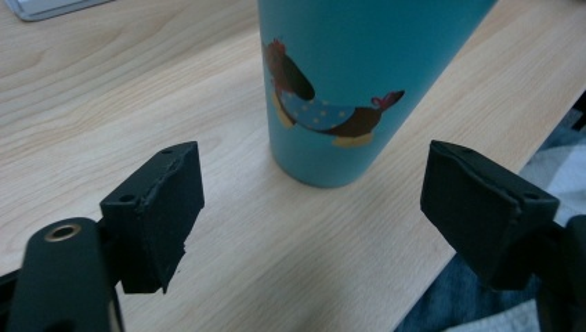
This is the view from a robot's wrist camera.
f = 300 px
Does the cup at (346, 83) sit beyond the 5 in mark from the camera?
No
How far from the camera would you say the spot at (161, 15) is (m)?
0.240 m
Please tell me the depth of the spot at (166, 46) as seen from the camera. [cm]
21.9 cm
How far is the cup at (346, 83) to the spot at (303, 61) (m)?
0.015 m
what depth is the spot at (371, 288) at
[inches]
5.4 in
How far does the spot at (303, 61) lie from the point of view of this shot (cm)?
9.6 cm
